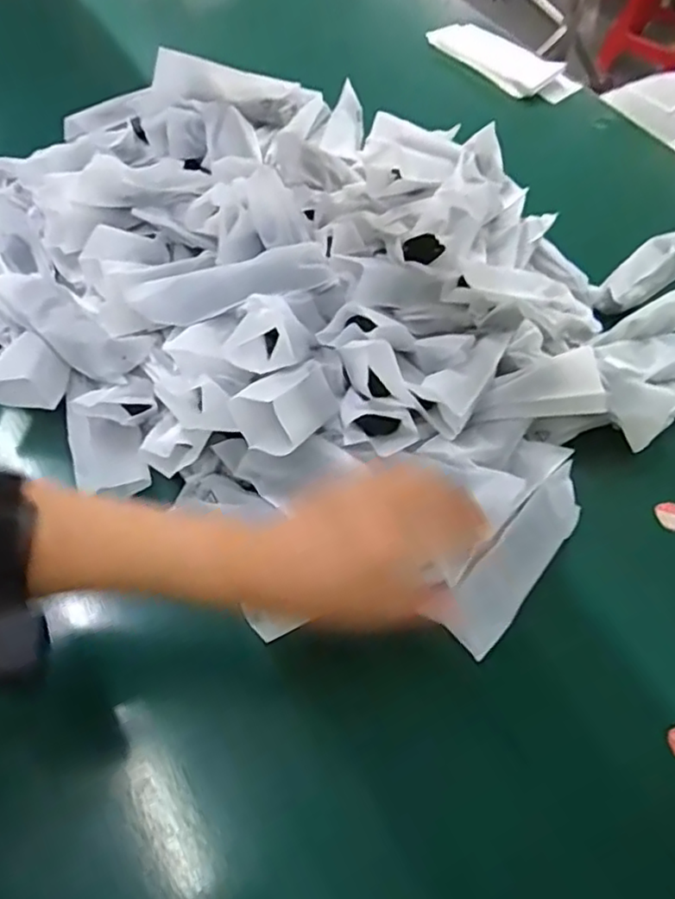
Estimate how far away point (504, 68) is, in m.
0.846
